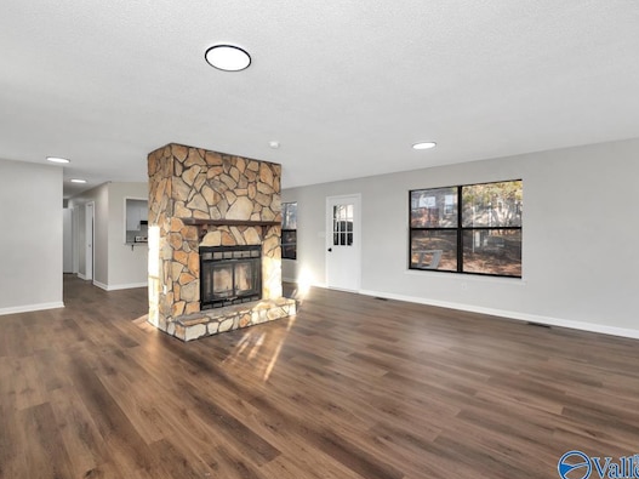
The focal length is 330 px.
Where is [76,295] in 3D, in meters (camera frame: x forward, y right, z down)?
(6.19, -4.79, 1.10)

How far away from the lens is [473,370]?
3.13m

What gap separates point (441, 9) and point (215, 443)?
2.64 m

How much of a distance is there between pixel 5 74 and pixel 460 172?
5482mm

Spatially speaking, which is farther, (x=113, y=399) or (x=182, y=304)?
(x=182, y=304)

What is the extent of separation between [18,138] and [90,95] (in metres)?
2.03

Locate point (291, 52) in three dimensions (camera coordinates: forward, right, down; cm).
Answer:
(198, -18, -113)

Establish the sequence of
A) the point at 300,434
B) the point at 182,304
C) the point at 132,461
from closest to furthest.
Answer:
the point at 132,461 → the point at 300,434 → the point at 182,304

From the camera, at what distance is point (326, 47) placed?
195 centimetres

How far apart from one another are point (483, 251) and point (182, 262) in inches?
176

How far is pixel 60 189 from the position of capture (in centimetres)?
509

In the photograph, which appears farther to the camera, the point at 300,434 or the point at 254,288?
the point at 254,288

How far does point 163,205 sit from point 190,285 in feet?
3.51

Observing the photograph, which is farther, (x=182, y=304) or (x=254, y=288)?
(x=254, y=288)

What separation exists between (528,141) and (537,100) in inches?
58.6

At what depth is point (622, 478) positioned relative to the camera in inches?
72.6

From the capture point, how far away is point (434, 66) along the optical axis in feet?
7.29

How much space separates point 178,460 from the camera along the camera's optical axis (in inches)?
69.5

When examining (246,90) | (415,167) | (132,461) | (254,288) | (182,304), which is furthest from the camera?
(415,167)

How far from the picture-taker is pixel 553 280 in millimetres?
4702

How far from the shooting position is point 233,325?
13.6ft

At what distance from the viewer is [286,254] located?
838 centimetres

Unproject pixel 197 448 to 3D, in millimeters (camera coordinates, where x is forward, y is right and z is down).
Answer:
(1876, -714, 1205)
